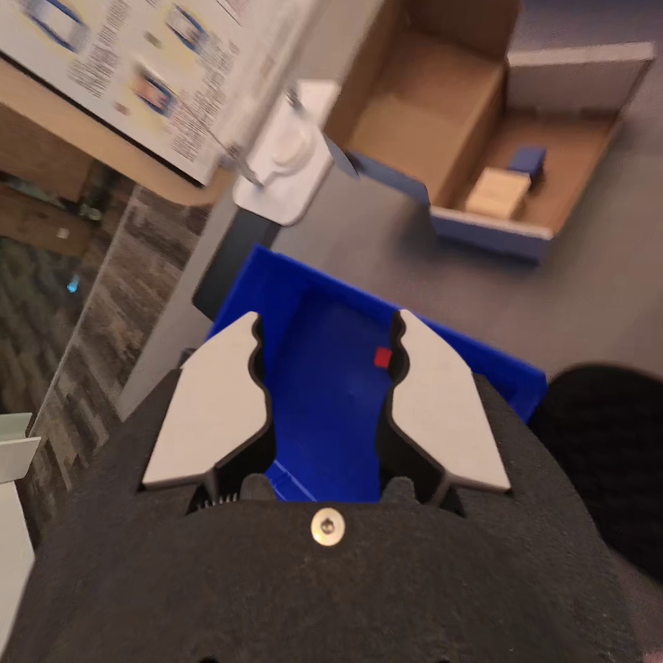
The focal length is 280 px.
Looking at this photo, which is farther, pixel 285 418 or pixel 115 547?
pixel 285 418

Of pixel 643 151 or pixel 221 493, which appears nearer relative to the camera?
pixel 221 493

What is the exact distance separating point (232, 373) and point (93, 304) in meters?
2.941

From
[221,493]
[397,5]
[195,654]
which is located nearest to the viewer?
[195,654]

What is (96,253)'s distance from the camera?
241.4cm

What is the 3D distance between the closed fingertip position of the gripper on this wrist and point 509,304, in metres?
0.216

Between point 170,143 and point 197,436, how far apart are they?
313mm

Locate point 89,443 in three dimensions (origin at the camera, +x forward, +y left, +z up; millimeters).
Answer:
(1981, 1726, -801)

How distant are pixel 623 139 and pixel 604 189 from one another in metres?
0.048

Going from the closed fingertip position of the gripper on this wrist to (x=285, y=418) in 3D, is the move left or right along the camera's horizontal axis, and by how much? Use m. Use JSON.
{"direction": "left", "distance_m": 0.059}

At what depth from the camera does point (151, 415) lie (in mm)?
74

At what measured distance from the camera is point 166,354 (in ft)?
1.667

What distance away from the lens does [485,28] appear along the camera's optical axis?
243 mm

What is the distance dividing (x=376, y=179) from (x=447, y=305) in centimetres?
14.6

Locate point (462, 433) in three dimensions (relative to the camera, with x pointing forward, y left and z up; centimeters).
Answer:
(7.1, -3.3, -2.6)

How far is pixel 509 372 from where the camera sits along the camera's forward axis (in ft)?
0.657

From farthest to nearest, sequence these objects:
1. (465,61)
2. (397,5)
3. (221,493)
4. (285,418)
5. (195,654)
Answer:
(285,418) > (465,61) > (397,5) > (221,493) > (195,654)

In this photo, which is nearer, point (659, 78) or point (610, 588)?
point (610, 588)

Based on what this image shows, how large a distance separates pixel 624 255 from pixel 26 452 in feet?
11.993

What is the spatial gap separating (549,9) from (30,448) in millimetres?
3689

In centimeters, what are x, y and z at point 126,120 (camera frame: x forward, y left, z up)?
(24.9, 18.3, 18.9)

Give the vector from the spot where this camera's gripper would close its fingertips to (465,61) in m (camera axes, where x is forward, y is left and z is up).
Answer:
(0.118, -0.128, 0.245)

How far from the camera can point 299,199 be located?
41.6cm

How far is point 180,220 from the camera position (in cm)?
186.5

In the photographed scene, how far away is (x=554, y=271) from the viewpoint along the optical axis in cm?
25.9

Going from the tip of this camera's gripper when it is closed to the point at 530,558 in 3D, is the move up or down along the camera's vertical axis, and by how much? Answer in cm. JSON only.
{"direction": "down", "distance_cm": 4.9}

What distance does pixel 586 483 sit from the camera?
21.2 cm
